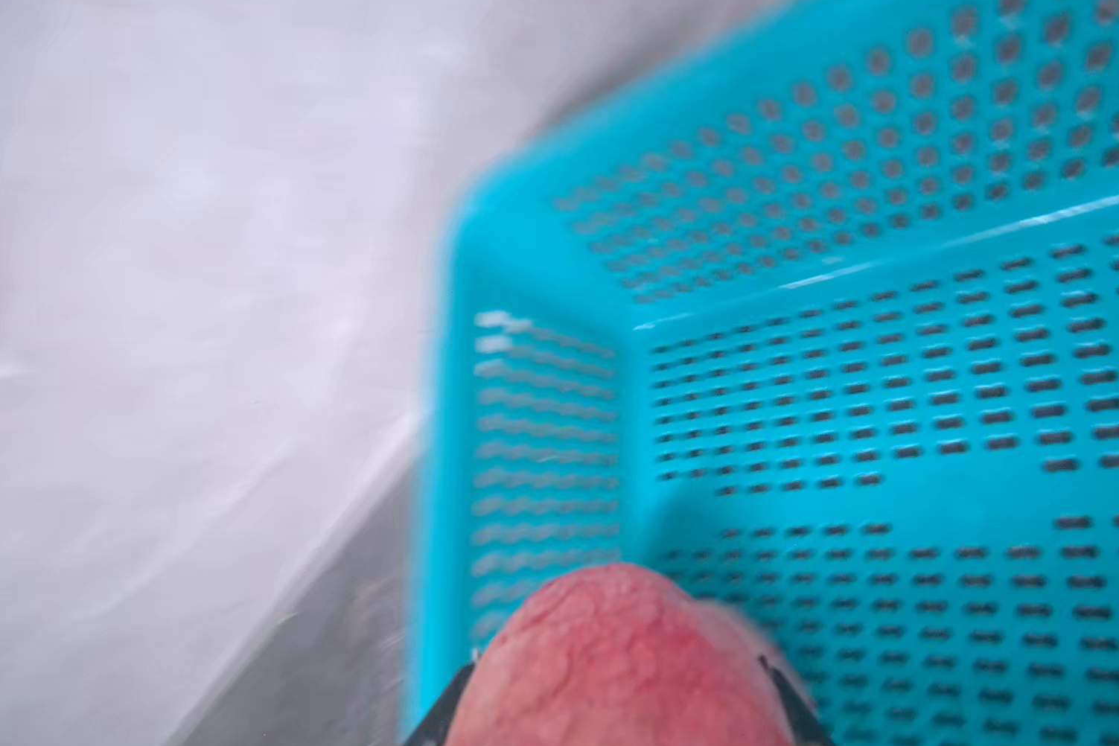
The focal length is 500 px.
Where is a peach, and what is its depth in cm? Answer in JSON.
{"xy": [618, 740], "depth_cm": 6.1}
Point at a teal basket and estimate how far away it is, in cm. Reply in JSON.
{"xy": [910, 318], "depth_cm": 20.7}
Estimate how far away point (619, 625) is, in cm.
7.1
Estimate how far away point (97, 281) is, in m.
0.21
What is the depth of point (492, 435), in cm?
20.6
